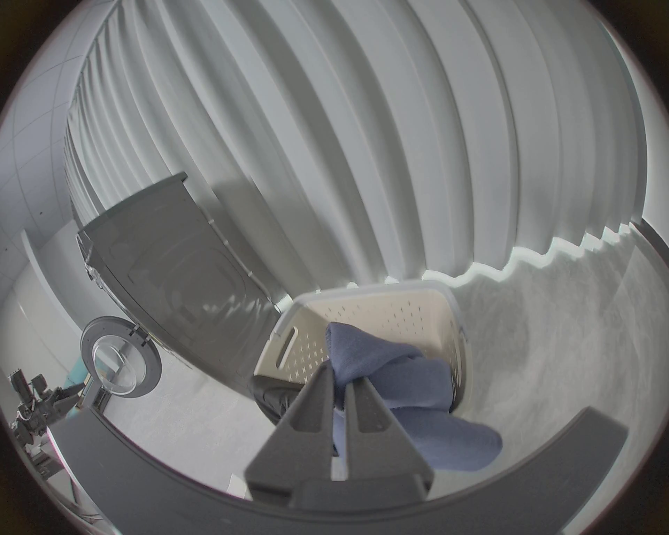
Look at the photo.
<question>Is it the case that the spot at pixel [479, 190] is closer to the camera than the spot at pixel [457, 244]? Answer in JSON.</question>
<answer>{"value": true}</answer>
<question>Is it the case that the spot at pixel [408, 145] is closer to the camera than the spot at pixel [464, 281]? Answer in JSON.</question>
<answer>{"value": true}</answer>
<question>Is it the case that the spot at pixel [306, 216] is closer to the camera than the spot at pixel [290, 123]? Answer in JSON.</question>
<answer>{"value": false}</answer>
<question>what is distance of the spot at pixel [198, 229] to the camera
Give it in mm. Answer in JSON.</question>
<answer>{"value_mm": 523}</answer>
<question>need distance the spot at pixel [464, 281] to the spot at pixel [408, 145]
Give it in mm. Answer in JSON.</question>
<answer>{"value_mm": 599}</answer>
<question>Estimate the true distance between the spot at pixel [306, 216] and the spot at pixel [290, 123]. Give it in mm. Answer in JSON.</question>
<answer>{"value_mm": 362}</answer>
